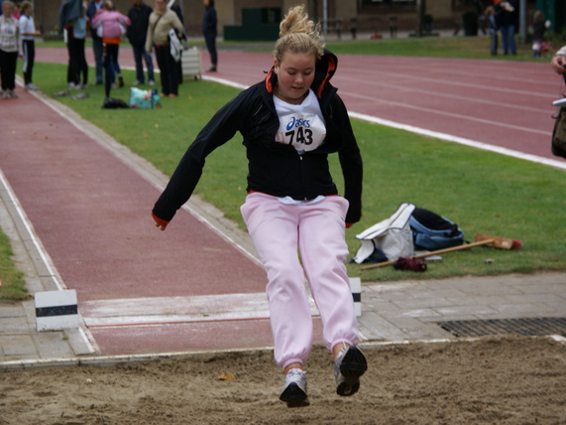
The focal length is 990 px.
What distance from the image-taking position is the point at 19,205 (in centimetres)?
1124

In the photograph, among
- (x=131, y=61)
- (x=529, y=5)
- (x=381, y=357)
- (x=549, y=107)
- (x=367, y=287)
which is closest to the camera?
(x=381, y=357)

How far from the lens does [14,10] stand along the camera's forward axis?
2324 cm

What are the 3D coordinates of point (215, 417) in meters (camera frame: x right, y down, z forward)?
(-0.35, 1.05, 5.10)

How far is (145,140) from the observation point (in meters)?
16.4

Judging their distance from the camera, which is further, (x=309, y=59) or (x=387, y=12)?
(x=387, y=12)

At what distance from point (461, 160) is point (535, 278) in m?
6.31

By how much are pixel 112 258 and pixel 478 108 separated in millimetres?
13822

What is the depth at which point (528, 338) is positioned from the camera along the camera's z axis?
6526 mm

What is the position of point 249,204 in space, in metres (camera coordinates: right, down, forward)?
(-0.17, -0.04, 5.13)

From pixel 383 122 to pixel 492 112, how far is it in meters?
2.84

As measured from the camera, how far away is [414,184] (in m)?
12.5

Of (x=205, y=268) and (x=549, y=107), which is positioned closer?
(x=205, y=268)

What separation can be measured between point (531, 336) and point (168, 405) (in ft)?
8.66

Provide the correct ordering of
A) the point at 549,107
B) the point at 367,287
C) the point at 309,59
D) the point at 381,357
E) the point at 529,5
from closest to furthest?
the point at 309,59 < the point at 381,357 < the point at 367,287 < the point at 549,107 < the point at 529,5

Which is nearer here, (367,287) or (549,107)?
(367,287)

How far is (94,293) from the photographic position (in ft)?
25.8

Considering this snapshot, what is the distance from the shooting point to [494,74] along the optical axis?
94.0 feet

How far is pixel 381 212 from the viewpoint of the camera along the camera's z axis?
10810 mm

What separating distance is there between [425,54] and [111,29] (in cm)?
1782

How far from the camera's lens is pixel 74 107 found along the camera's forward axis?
2122 cm

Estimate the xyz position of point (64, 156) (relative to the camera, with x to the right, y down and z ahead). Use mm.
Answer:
(-3279, -842, 14934)

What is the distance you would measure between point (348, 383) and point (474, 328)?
2680 mm
